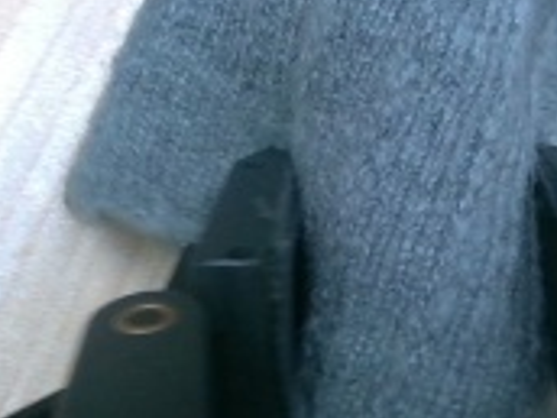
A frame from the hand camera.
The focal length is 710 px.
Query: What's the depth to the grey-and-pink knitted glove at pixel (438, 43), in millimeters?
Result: 90 millimeters
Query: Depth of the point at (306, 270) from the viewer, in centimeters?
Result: 8.9 centimeters
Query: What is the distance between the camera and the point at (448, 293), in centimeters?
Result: 8.5 centimeters
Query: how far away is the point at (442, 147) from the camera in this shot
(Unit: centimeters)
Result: 8.8 centimeters
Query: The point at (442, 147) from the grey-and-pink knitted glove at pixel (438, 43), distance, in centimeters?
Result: 1.4 centimeters
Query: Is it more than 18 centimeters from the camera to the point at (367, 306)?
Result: no
